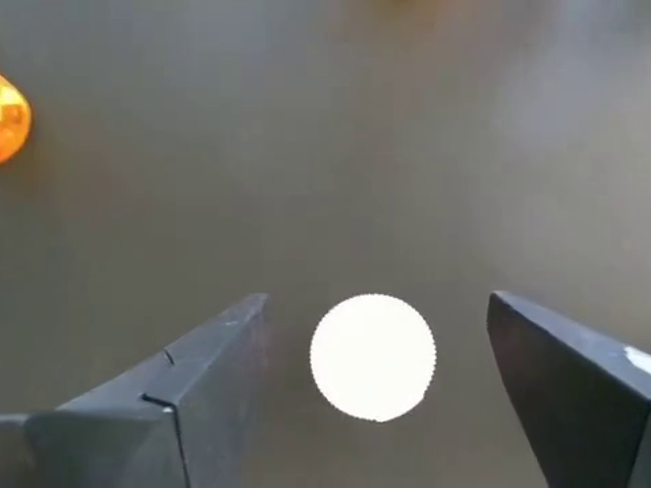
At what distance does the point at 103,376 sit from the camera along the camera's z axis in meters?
0.158

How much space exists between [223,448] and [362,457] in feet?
0.273

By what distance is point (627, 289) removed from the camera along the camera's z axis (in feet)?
0.510

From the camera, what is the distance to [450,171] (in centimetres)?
17.0

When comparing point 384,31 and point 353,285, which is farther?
point 384,31

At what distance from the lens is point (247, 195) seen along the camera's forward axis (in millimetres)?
172

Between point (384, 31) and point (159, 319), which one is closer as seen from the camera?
point (159, 319)

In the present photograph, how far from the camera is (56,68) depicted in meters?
0.190

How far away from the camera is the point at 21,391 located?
0.520ft

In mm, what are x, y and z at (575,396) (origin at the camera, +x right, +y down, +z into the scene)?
(42, 25, 71)

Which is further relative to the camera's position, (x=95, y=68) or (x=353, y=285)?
(x=95, y=68)

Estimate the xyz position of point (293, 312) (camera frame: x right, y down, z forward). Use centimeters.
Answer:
(-1.1, 2.5, 16.0)

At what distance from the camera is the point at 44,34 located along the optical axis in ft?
0.640

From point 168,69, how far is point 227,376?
153 millimetres

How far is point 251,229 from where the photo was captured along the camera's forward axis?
0.169m

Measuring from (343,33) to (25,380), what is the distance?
181 mm

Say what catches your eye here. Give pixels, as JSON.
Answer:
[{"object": "white cap", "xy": [372, 355]}]

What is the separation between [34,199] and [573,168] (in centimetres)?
21.0
